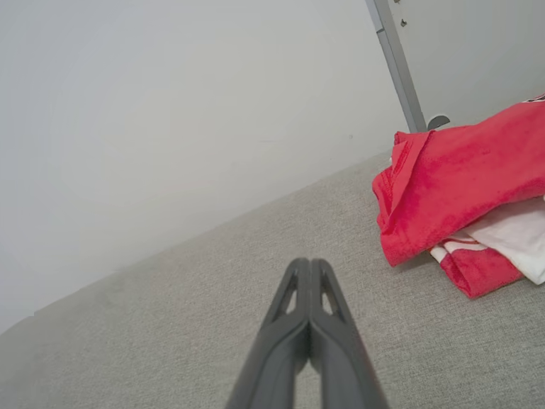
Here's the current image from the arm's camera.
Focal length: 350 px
distance from camera to point (307, 205) (inches): 14.7
more remote of point (151, 103) and the garment at (534, 158): point (151, 103)
the garment at (534, 158) distance from point (307, 205) (inches): 8.3
